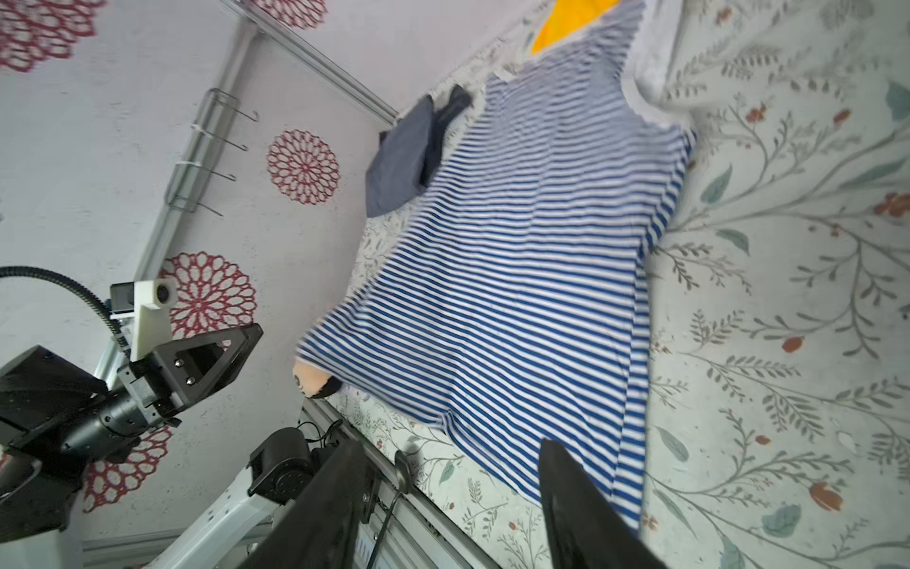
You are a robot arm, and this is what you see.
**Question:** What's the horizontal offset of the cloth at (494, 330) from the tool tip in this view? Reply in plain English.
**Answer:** The lateral move that lines the hand up with the cloth at (494, 330) is 5.2 cm to the right.

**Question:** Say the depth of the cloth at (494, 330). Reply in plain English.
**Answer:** In camera coordinates, the cloth at (494, 330) has a depth of 40.2 cm.

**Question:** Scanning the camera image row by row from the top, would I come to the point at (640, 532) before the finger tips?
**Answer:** No.

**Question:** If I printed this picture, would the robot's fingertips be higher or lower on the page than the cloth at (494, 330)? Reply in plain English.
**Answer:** The robot's fingertips are lower in the picture.

